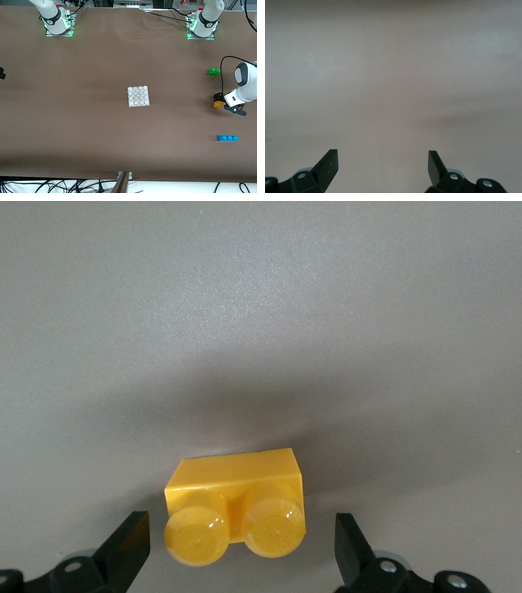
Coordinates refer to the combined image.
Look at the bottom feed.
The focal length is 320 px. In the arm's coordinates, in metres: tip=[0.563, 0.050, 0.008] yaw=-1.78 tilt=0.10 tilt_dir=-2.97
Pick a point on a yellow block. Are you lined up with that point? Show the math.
Yellow block: pixel (236, 507)
Spot straight below the gripper: (243, 520)
Error right in the picture: about -0.002 m
Error up in the picture: about 0.021 m
Picture right, in the arm's axes = (cos(yaw), sin(yaw)) = (cos(-1.78), sin(-1.78)) = (-0.208, -0.978)
Picture up, in the arm's axes = (-sin(yaw), cos(yaw)) = (0.978, -0.208)
Move = error right * picture right + error up * picture up = -0.002 * (-0.208, -0.978) + 0.021 * (0.978, -0.208) = (0.021, -0.002) m
New position = tip + move = (0.563, 0.050) + (0.021, -0.002) = (0.584, 0.048) m
Distance to move = sqrt(0.021^2 + (-0.002)^2) = 0.021 m
Lined up (within 0.02 m)? 0.021 >= 0.02, so no
